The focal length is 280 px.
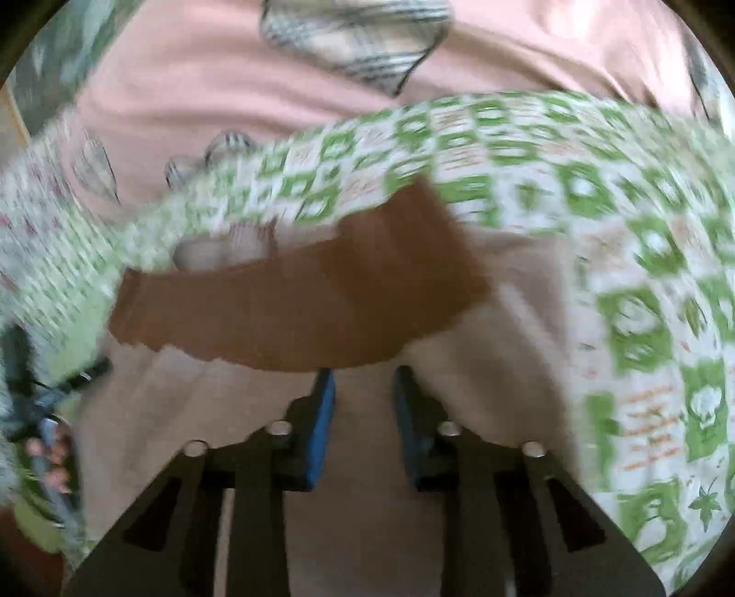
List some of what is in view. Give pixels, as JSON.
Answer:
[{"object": "brown band", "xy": [299, 307]}]

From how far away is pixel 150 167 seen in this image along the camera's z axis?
326 mm

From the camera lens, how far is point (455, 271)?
11.7 cm

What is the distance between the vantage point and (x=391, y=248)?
13.7 cm

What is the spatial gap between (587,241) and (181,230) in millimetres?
408

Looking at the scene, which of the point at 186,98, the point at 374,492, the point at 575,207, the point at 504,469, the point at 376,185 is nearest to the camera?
the point at 504,469

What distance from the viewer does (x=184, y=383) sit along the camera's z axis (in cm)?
14.7

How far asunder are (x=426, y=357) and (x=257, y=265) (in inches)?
5.30

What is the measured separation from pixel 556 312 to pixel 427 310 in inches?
2.16

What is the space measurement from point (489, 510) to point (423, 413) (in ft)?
0.134

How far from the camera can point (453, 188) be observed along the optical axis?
6.32 inches

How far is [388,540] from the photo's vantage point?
74mm

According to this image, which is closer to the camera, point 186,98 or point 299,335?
point 299,335

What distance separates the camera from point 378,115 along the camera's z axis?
0.854 feet

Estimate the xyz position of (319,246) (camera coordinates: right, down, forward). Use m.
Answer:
(-0.029, -0.036, 0.171)

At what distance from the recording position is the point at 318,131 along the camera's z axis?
279mm

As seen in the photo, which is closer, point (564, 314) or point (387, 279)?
point (564, 314)

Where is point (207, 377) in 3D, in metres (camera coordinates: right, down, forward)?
(-0.095, 0.044, 0.147)
